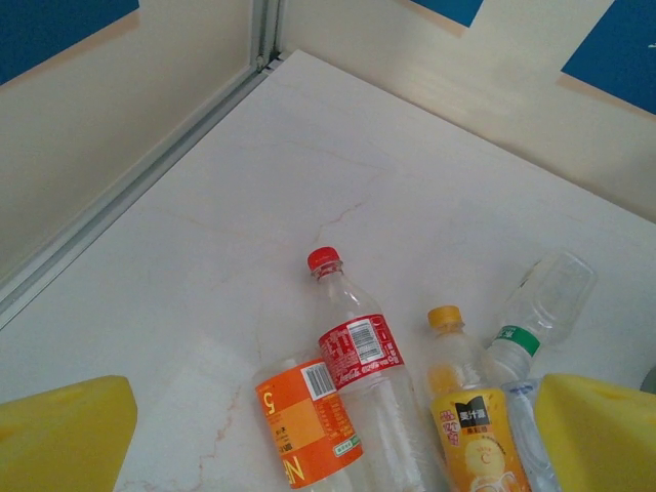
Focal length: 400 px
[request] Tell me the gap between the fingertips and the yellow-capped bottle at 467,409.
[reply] 261 mm
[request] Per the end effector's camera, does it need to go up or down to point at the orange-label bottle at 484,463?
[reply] down
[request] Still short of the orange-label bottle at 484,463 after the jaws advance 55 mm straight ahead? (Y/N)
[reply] Y
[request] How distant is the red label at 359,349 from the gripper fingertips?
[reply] 230 mm
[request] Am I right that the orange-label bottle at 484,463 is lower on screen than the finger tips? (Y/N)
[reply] Y
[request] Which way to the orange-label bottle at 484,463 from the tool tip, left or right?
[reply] right
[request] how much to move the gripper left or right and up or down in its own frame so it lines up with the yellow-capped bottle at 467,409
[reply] 106 mm to the right, 179 mm down
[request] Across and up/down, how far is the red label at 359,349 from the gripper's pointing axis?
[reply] 21 mm to the right, 139 mm down
